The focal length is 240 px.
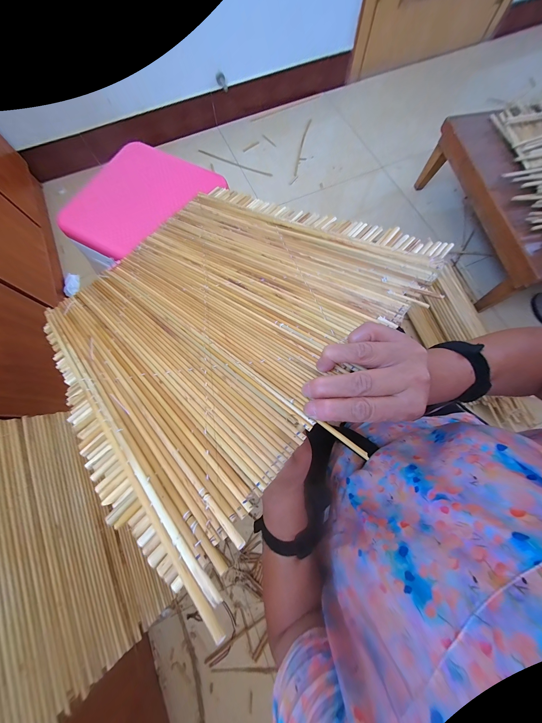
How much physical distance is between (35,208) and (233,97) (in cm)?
107.7

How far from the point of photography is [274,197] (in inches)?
41.59

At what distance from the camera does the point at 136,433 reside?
210 millimetres

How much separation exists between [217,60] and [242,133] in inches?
12.18

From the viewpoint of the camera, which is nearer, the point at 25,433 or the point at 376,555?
the point at 376,555

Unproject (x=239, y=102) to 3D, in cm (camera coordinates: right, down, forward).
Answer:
(-16.2, -133.1, 121.4)

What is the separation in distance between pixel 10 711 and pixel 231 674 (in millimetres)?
517

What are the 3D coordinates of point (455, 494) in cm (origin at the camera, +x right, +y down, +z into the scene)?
(17.2, 12.4, 22.0)

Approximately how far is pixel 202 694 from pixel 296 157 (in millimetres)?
1833

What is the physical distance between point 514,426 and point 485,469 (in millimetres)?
772

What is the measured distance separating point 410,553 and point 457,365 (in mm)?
181

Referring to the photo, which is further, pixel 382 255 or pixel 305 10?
pixel 305 10

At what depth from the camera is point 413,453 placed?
30.0cm

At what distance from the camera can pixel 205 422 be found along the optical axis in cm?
20.3

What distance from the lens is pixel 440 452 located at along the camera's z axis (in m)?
0.27

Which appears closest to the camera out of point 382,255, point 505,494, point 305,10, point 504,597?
point 504,597

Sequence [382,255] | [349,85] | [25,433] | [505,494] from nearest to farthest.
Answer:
[505,494] < [382,255] < [25,433] < [349,85]

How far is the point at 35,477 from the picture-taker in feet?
1.42

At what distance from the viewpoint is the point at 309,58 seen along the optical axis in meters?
1.12

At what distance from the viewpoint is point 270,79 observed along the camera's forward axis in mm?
1173

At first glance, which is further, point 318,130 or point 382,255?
point 318,130

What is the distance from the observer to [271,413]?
0.638 feet

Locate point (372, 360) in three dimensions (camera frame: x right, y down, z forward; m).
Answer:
(0.080, -0.001, 0.186)
